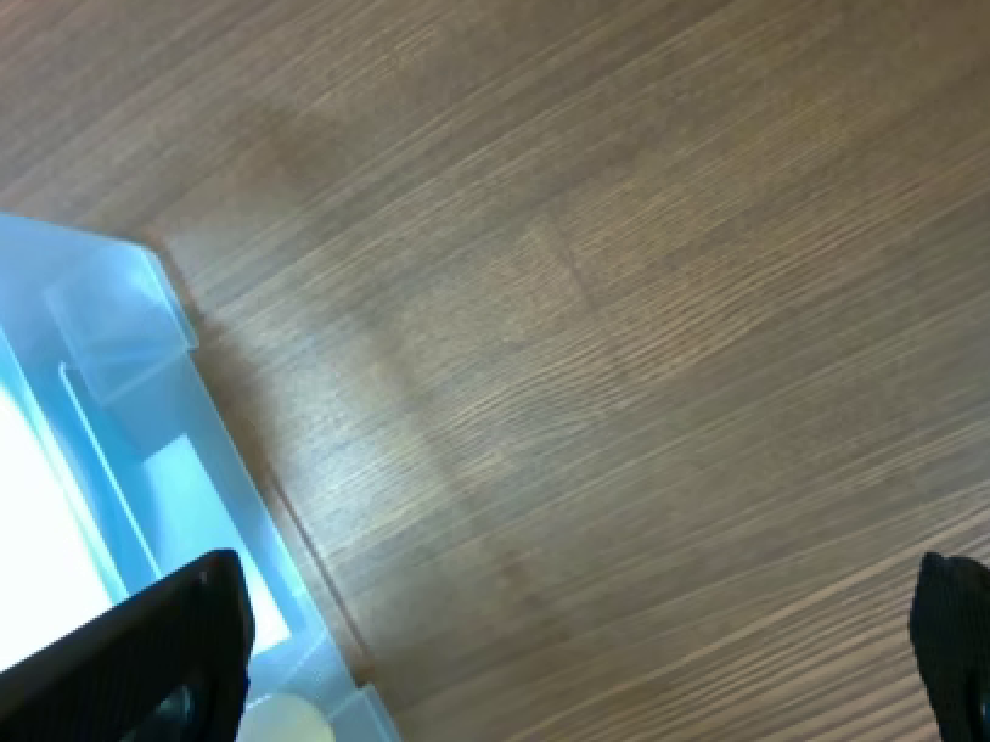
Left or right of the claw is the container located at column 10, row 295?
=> left
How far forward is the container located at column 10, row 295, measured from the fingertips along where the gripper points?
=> ~21.9 centimeters
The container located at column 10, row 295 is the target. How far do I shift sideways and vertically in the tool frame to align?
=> left 24.3 centimeters and down 5.9 centimeters
